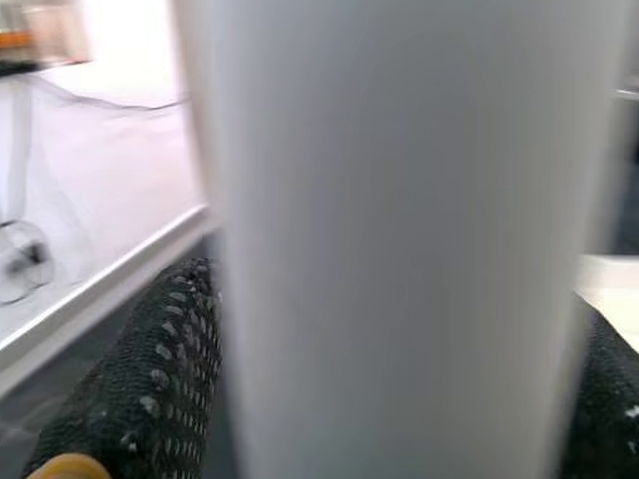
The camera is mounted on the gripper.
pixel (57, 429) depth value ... 5.4 centimetres.
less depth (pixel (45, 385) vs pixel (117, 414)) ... Pixel (117, 414).
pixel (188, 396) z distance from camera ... 6.3 centimetres.
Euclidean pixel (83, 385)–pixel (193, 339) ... 1.5 centimetres.
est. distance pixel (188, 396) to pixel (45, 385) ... 30.8 centimetres.
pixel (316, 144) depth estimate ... 4.4 centimetres.
